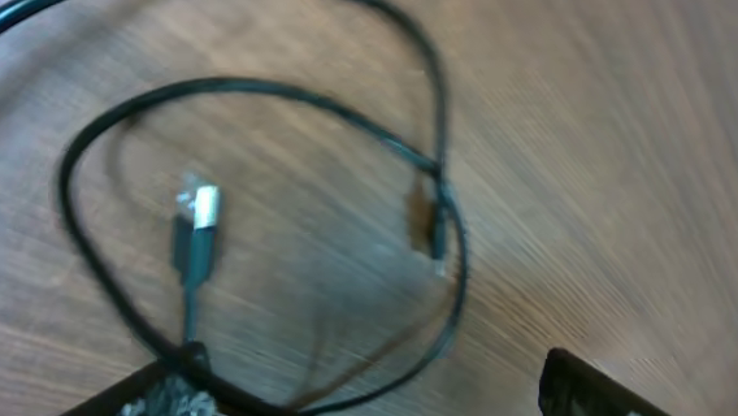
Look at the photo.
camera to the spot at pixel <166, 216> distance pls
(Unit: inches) Approximately 4.9 in
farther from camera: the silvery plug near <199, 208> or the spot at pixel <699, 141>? The spot at pixel <699, 141>
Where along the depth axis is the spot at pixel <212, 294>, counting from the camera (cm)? Approximately 13.8 cm
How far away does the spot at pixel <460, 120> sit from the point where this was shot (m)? Approximately 0.157 m
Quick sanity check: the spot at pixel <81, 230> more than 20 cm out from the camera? No
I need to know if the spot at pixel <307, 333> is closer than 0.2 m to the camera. Yes
